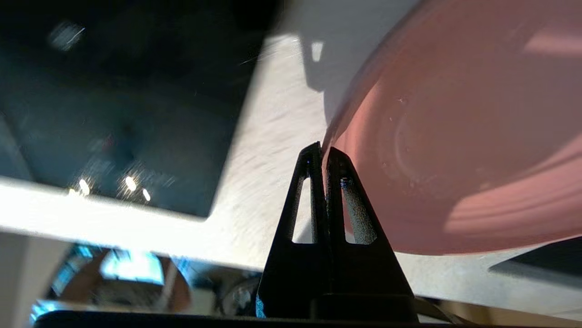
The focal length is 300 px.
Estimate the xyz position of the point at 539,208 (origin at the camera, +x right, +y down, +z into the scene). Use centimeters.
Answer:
(17.3, 2.7, 20.6)

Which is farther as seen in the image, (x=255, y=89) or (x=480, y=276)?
(x=480, y=276)

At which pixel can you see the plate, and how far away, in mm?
(454, 137), 184 mm

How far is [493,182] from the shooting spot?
20.6 centimetres

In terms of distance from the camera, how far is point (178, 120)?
5.89 inches

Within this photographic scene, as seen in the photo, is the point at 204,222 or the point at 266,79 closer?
the point at 266,79

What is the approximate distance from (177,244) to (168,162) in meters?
0.10

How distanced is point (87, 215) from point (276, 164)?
142mm

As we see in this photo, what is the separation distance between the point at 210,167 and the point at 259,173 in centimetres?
2.9

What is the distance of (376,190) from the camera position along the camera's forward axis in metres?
0.19

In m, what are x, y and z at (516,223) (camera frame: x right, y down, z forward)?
(0.161, 0.039, 0.212)

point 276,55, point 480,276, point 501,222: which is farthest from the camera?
point 480,276

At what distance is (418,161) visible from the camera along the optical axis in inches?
7.49

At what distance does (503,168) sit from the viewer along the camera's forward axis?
0.20m

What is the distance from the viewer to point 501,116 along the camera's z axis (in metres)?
0.18

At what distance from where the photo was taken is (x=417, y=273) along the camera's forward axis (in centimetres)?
30.6

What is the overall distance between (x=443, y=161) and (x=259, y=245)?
15.3 centimetres

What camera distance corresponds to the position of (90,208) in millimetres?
201
